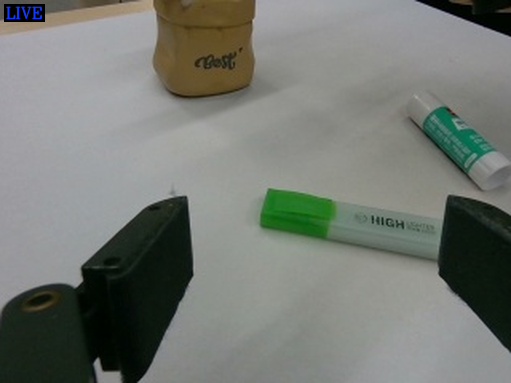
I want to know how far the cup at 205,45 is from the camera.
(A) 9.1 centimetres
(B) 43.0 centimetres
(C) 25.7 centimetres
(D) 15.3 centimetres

C

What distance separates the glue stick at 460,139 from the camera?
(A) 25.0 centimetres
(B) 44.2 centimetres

A

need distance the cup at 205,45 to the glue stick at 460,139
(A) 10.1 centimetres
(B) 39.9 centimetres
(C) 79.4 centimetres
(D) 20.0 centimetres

D

